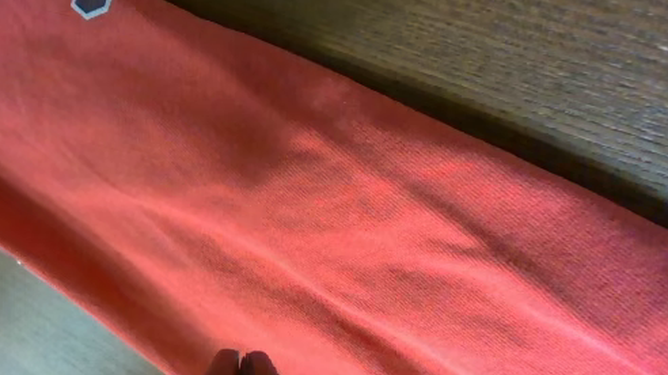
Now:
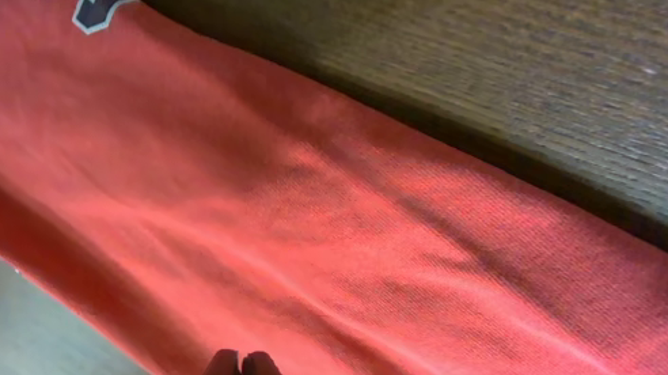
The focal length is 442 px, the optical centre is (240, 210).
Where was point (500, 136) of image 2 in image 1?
[509, 119]
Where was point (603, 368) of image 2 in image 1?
[614, 355]
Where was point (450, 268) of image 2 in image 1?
[457, 254]
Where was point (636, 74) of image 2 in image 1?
[651, 51]
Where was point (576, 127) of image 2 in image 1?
[588, 108]
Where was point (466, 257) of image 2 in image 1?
[474, 243]
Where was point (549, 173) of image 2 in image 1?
[559, 156]
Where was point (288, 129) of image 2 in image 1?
[292, 114]
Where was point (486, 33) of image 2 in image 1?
[495, 12]
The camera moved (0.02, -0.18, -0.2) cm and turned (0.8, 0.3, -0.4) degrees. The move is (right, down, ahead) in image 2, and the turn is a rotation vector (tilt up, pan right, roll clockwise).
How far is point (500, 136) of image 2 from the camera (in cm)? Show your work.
Same point in image 1: (509, 119)
Lens distortion: small
Without the rotation = (509, 119) rotated by (-0.8, -0.3, 0.4) degrees = (506, 128)
Parallax in y = 128 - 136 = -8 px, too small to triangulate
Depth by eye ~ 11.2 cm
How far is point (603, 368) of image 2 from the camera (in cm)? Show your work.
Same point in image 1: (614, 355)
Lens distortion: small
Without the rotation = (614, 355) rotated by (-0.8, -0.3, 0.4) degrees = (611, 364)
Parallax in x = 611 - 603 = 8 px, too small to triangulate
Depth by eye ~ 10.4 cm
